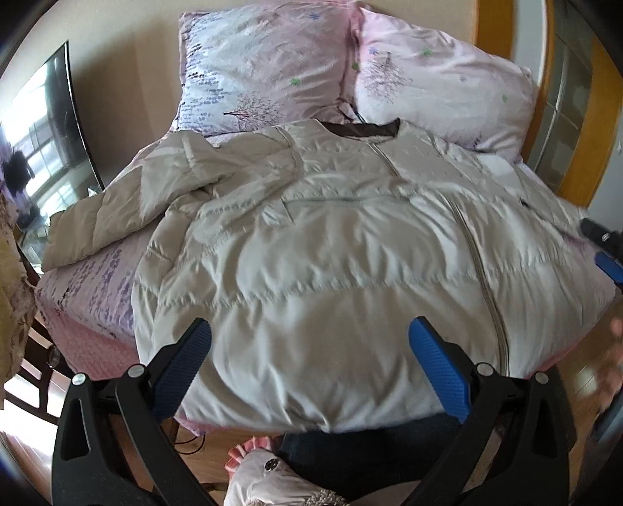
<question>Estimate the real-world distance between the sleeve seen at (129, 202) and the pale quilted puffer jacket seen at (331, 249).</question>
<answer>29.7 cm</answer>
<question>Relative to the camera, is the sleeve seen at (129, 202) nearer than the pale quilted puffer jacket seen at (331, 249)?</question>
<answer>No</answer>
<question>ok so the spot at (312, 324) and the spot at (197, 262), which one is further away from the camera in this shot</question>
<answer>The spot at (197, 262)</answer>
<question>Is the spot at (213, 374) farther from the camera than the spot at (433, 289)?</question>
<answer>No</answer>
